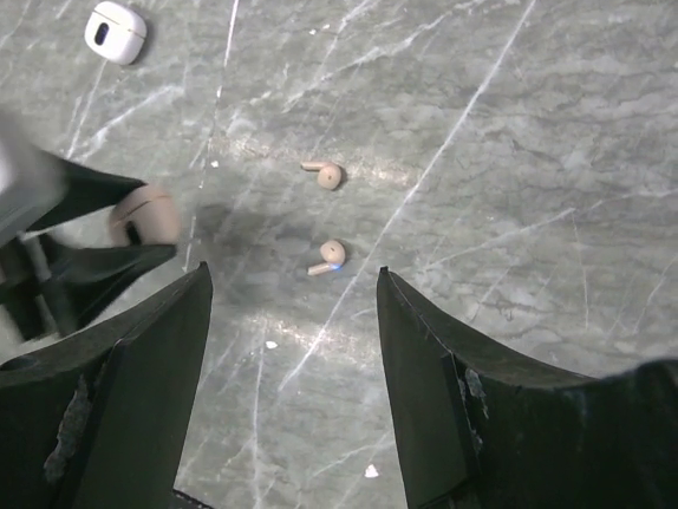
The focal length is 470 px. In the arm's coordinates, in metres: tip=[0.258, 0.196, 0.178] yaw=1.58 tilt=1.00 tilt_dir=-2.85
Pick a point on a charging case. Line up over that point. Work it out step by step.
Charging case: at (115, 31)
Where the gripper would land: (404, 267)
Error right in the image: about -0.223 m
Error up in the image: about 0.186 m
Image right, in the arm's axes = (cos(yaw), sin(yaw)) = (cos(1.58), sin(1.58)) = (-0.009, 1.000)
Image up, in the arm's axes = (-sin(yaw), cos(yaw)) = (-1.000, -0.009)
Move = error right * image right + error up * image up = -0.223 * (-0.009, 1.000) + 0.186 * (-1.000, -0.009) = (-0.184, -0.225) m
Goal = tip + move = (0.258, 0.196) + (-0.184, -0.225) = (0.074, -0.029) m
Length of the move = sqrt((-0.184)^2 + (-0.225)^2) = 0.291 m
Lined up before moving (within 0.02 m)? 0.291 >= 0.02, so no
